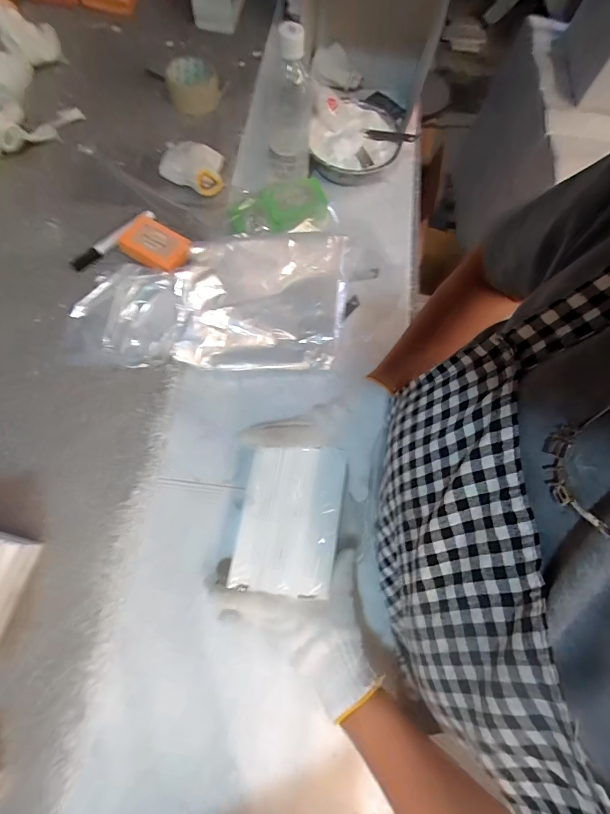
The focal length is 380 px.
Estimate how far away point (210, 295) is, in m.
0.499
